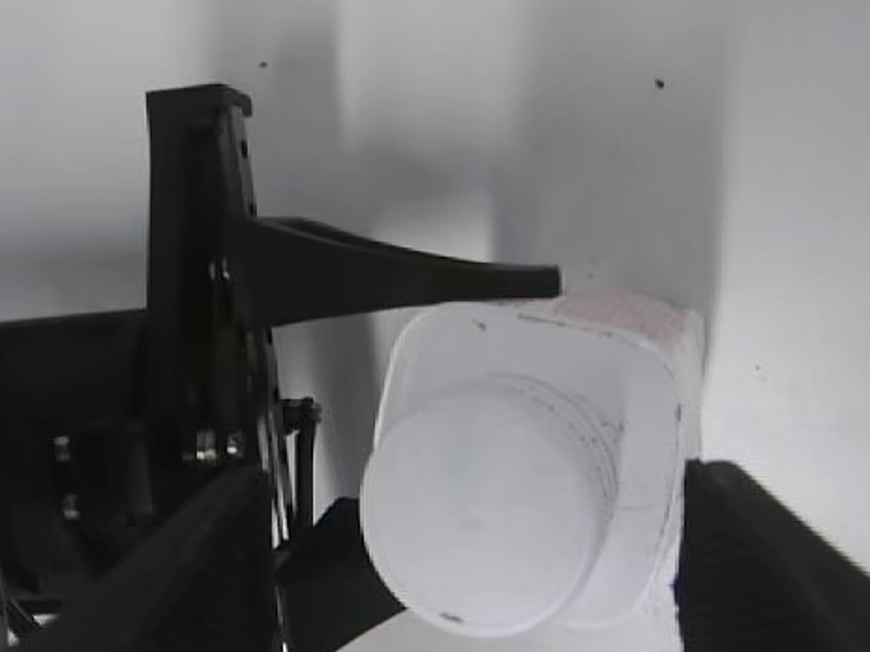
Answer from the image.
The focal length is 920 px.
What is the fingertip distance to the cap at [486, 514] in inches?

~0.8 inches.

